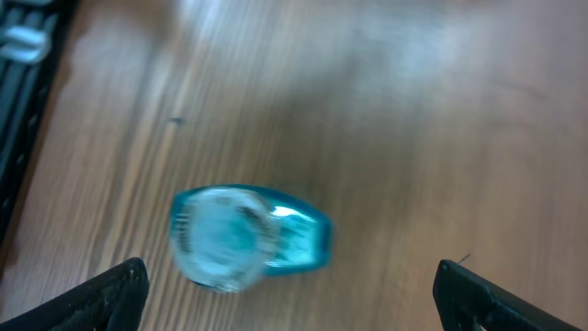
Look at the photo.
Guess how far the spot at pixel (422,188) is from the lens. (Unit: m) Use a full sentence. The z-distance from the camera to the spot at pixel (422,188) is 0.259m.
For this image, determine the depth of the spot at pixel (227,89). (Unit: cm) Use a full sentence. From the lens, the spot at pixel (227,89) is about 27.8cm away.
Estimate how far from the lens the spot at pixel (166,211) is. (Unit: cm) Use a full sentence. The spot at pixel (166,211) sits 26.6cm from the camera.
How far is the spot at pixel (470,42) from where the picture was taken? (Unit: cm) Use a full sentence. From the lens, the spot at pixel (470,42) is about 27.4cm away.
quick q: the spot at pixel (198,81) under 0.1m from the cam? Nope.
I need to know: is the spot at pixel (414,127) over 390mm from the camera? Nope.
